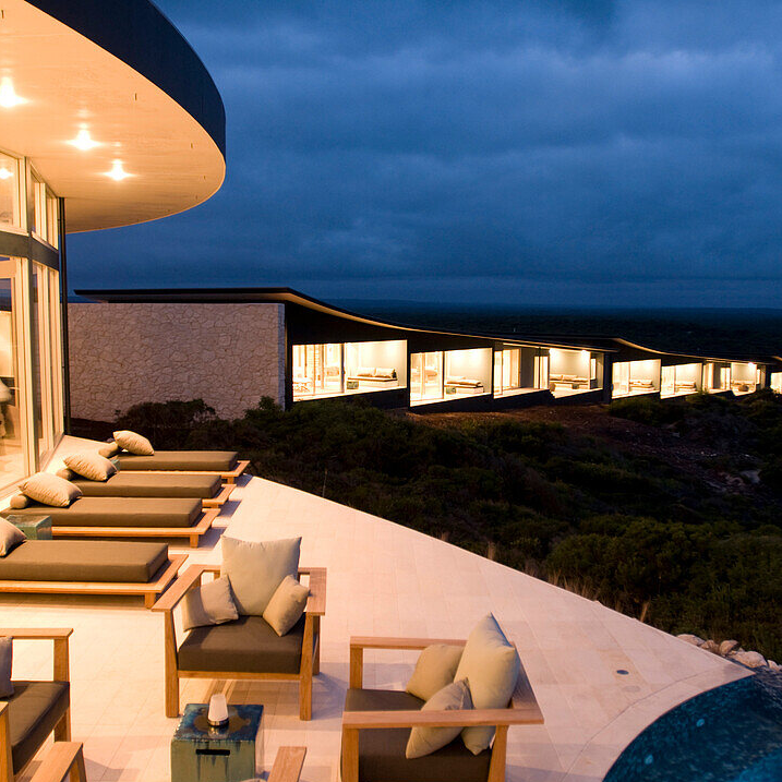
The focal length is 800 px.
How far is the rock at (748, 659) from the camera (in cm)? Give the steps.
Edges: (729, 657), (766, 660)
Real size ≈ 29.2 cm
Size in pixels = √((766 - 729)² + (660 - 657)²) = 37 px
Distance from the camera = focal length · real size / size in pixels = 800 · 29.2 / 37 = 631.4 cm
